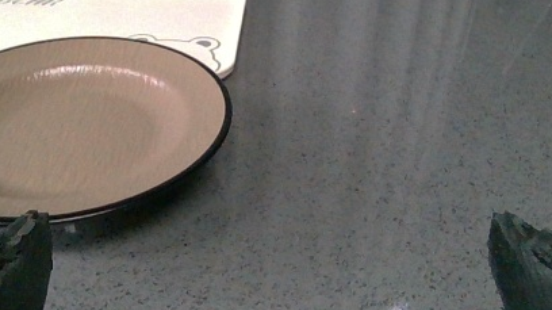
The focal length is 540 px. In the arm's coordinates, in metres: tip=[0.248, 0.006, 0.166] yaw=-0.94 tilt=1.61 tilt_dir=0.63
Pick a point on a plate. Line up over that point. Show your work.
Plate: pixel (72, 127)
Where the gripper would land: below the picture
Offset right in the picture ≈ -0.119 m
Offset up in the picture ≈ 0.266 m
Picture right, in the arm's axes = (cos(yaw), sin(yaw)) = (cos(-0.94), sin(-0.94)) = (0.590, -0.808)
Picture up, in the arm's axes = (-sin(yaw), cos(yaw)) = (0.808, 0.590)
Move = offset right * picture right + offset up * picture up = -0.119 * (0.590, -0.808) + 0.266 * (0.808, 0.590) = (0.145, 0.253) m
Target = tip + move = (0.248, 0.006) + (0.145, 0.253) = (0.393, 0.259) m
Distance to move = sqrt(0.145^2 + 0.253^2) = 0.292 m
Lined up to begin with (within 0.02 m)? 0.292 >= 0.02, so no
